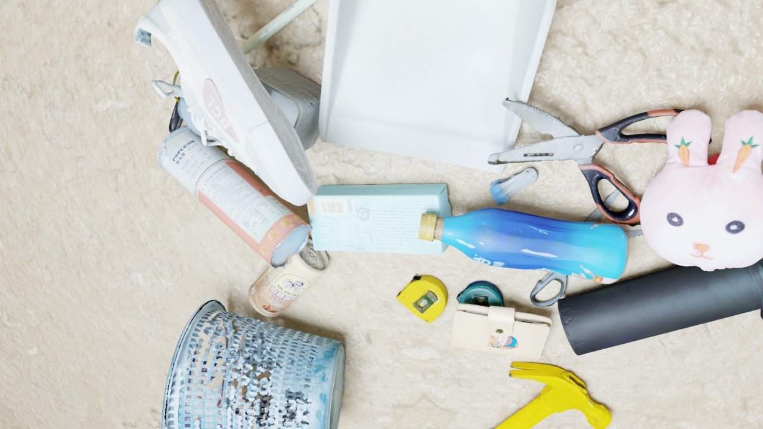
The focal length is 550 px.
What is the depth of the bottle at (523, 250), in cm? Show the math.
Opposite edges: (420, 226), (627, 257)
True size ≈ 23.0 cm
Size in pixels = √((627 − 420)² + (257 − 226)²) = 209 px
Depth = focal length × true size ÷ size in pixels = 550 × 23.0 ÷ 209 = 60.5 cm
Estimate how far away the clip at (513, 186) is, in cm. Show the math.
Opposite edges: (492, 197), (535, 168)
True size ≈ 5.9 cm
Size in pixels = √((535 − 492)² + (197 − 168)²) = 52 px
Depth = focal length × true size ÷ size in pixels = 550 × 5.9 ÷ 52 = 62.4 cm
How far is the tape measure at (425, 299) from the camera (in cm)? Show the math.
Opposite edges: (409, 282), (443, 311)
True size ≈ 5.8 cm
Size in pixels = √((443 − 409)² + (311 − 282)²) = 45 px
Depth = focal length × true size ÷ size in pixels = 550 × 5.8 ÷ 45 = 70.9 cm
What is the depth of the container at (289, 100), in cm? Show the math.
Opposite edges: (259, 67), (311, 147)
True size ≈ 11.1 cm
Size in pixels = √((311 − 259)² + (147 − 67)²) = 95 px
Depth = focal length × true size ÷ size in pixels = 550 × 11.1 ÷ 95 = 64.3 cm
